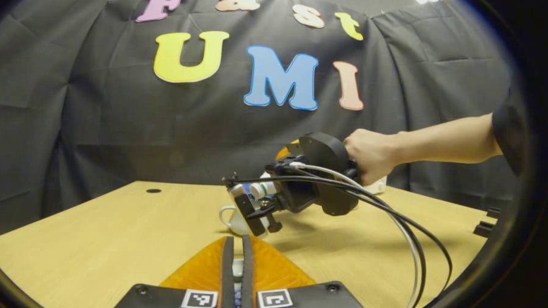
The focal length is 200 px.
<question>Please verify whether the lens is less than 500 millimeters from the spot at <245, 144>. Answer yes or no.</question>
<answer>No.</answer>
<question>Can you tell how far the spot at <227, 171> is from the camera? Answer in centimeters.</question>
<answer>81.4 centimeters.</answer>
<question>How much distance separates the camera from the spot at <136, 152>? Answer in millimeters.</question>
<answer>677 millimeters.</answer>
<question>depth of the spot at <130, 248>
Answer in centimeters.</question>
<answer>23.1 centimeters.</answer>
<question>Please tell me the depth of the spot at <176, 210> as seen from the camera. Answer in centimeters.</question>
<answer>46.0 centimeters.</answer>
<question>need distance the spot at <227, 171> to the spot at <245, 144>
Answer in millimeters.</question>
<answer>150 millimeters.</answer>
